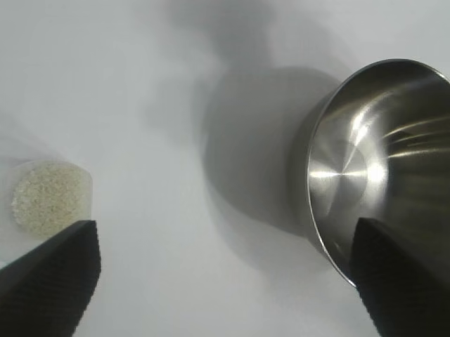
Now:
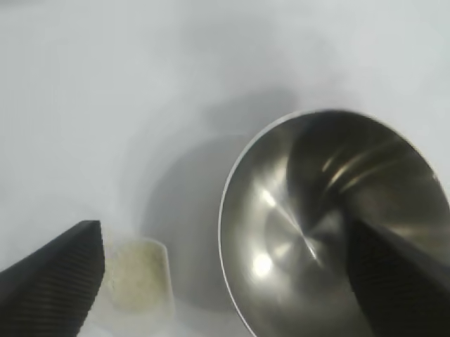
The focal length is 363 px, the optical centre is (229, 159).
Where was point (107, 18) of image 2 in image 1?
out of view
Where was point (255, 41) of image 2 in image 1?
out of view
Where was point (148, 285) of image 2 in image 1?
[63, 212]
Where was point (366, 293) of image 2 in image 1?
on the gripper
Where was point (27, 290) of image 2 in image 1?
on the gripper
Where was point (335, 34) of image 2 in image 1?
out of view
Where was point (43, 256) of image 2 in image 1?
on the gripper
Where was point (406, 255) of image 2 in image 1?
on the gripper
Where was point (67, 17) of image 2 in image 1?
out of view
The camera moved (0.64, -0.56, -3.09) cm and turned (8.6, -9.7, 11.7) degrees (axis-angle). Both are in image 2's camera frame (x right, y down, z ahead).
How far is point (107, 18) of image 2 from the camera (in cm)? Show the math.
In image 1: out of view, so can't triangulate
Depth ~ 38.6 cm
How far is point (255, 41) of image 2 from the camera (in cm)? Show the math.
In image 1: out of view, so can't triangulate
Depth ~ 41.9 cm
